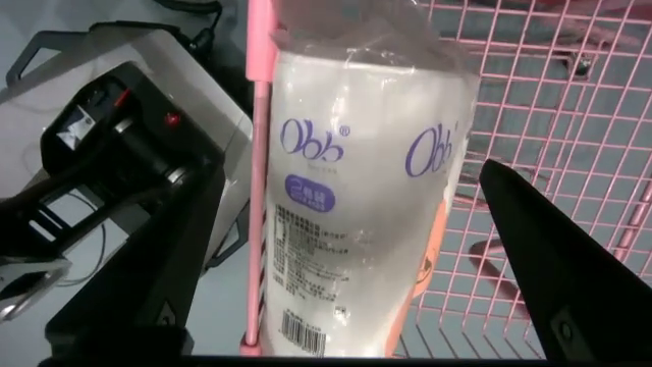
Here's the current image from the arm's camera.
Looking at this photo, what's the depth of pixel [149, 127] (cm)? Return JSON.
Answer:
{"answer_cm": 67.9}
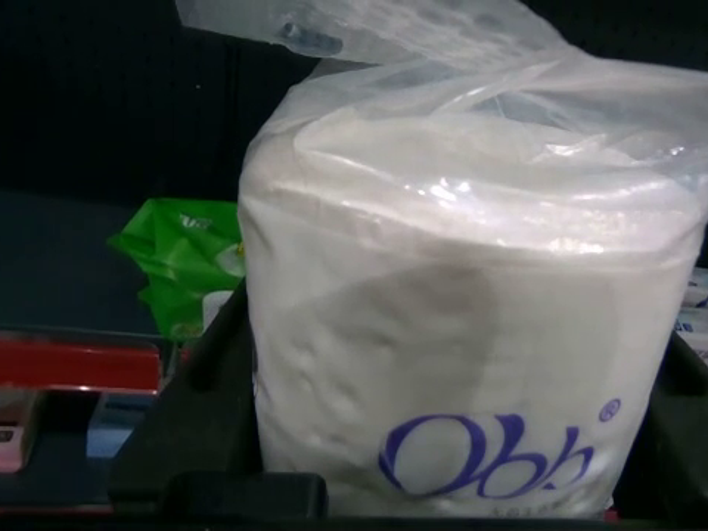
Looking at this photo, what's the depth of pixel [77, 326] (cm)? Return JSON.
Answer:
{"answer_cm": 36.9}
